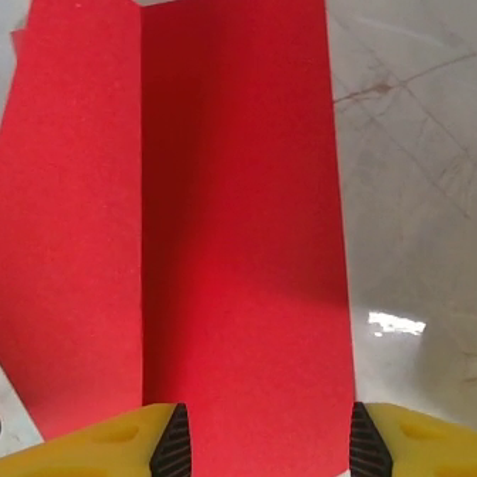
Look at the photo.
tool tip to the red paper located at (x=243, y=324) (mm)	30
